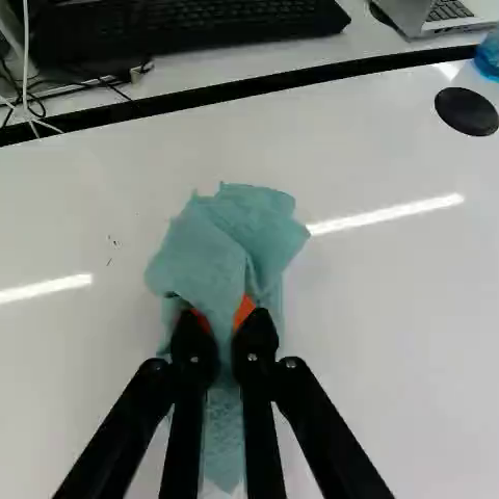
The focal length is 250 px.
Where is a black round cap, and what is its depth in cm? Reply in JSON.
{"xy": [462, 108], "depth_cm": 32.9}
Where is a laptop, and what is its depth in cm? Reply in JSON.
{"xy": [418, 18], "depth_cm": 33.4}
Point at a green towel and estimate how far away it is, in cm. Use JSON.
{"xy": [229, 246], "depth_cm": 13.9}
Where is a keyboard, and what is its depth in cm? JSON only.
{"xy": [93, 31], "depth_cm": 32.2}
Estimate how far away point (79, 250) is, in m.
0.263
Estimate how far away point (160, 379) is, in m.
0.118
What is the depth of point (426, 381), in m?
0.221
